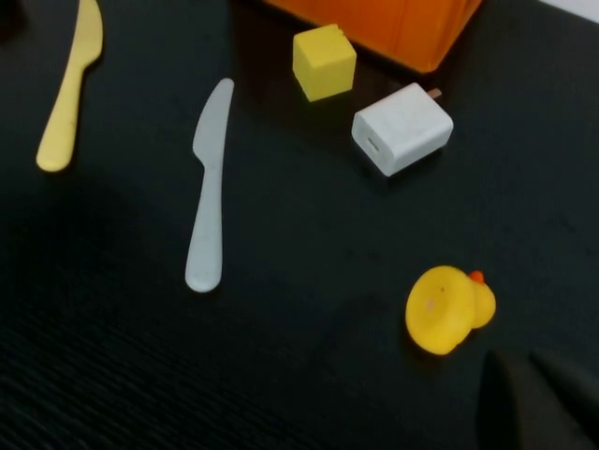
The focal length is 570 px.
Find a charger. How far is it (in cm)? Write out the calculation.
Location: (404, 127)
Endpoints: (363, 150), (440, 107)
Size in the image = √((440 - 363)² + (150 - 107)²) = 88 px
True size ≈ 6.1 cm
Depth = focal length · true size / size in the image = 570 · 6.1 / 88 = 39.5 cm
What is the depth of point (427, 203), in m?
0.40
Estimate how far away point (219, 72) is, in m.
0.45
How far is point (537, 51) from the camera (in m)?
0.48
